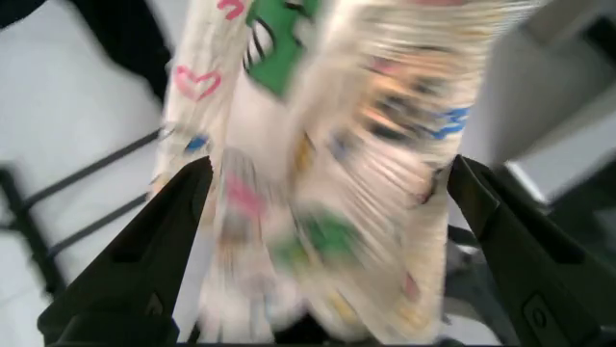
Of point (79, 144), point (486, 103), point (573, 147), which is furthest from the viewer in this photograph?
point (486, 103)

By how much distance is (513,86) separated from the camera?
1049 mm

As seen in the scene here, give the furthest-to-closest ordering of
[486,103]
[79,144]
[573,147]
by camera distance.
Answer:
[486,103]
[79,144]
[573,147]

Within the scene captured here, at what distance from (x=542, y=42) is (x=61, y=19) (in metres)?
1.614

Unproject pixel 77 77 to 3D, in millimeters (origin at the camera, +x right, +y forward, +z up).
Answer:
(-650, 878, 280)

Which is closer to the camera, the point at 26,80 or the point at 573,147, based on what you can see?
the point at 573,147

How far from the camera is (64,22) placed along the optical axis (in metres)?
0.932

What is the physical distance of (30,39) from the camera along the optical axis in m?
0.901

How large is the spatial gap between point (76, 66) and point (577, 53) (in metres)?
1.692

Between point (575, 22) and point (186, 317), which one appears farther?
point (575, 22)

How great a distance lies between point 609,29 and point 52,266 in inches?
73.31

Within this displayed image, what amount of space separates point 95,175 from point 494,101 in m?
1.212

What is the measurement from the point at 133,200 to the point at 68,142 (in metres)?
0.245

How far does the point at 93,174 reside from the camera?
2.600ft

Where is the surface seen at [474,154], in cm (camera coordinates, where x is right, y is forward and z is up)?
(51.5, 94.0, 6.4)

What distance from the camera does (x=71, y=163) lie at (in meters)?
0.797

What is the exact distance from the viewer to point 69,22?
3.062ft

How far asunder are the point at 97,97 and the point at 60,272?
0.469 m

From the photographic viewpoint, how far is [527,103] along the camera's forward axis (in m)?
1.036

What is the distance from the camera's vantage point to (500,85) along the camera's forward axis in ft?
3.423

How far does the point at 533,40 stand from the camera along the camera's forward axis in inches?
44.26

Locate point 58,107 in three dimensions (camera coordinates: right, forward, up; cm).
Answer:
(-67.6, 84.3, 18.7)

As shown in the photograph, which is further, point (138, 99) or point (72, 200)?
point (138, 99)
